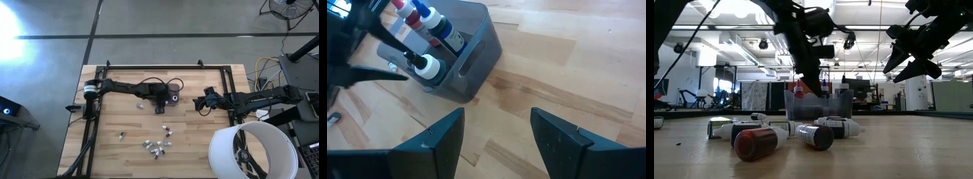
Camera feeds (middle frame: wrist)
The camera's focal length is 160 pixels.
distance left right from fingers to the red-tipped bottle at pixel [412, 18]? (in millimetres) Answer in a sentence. Compared with the fingertips, the red-tipped bottle at pixel [412, 18] sits off to the side by 138 mm to the left.
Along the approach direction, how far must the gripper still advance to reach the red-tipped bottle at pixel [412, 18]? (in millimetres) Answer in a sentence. In the pointing direction, the distance still to close between the jaws and the red-tipped bottle at pixel [412, 18] is 206 mm.
